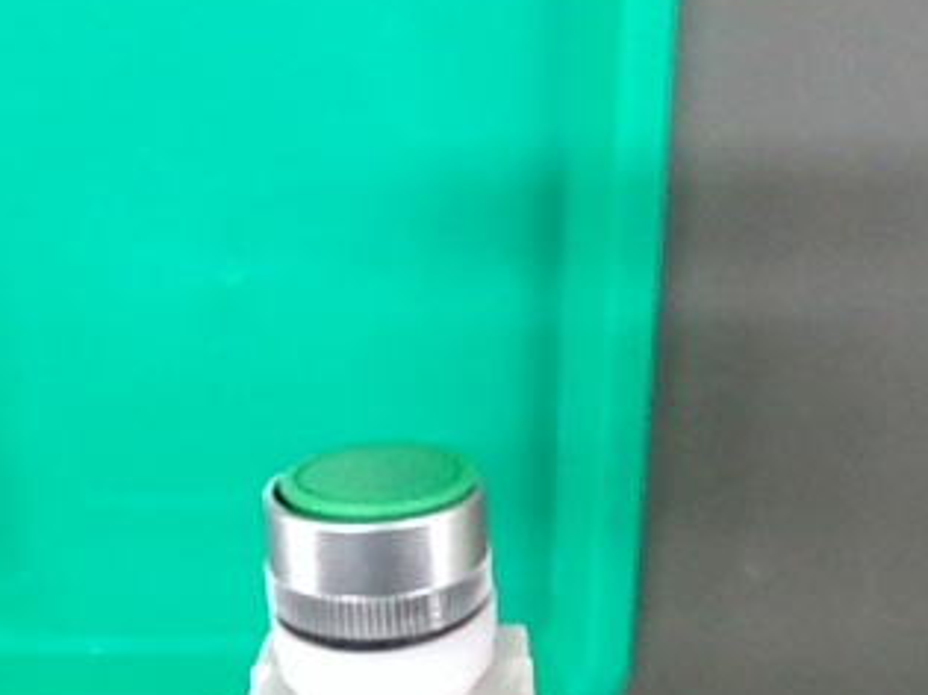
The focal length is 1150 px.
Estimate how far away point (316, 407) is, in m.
0.383
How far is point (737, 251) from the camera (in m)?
0.367
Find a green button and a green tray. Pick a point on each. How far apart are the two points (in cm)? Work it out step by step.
Green button: at (360, 484), depth ≈ 14.7 cm
Green tray: at (190, 36), depth ≈ 33.7 cm
Offset in the image plane ≈ 13.6 cm
Depth offset = 33.7 − 14.7 = 19.0 cm
Total distance = √(offset in the image plane² + depth offset²) = √(13.6² + 19.0²) = 23.4 cm
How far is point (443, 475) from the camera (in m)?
0.147
